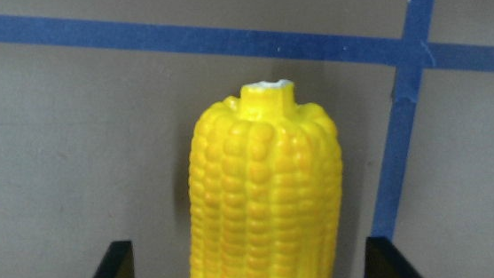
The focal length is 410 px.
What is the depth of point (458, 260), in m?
0.178
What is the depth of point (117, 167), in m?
0.164
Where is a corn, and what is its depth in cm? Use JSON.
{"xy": [264, 158], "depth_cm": 11.8}
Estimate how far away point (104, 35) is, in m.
0.152
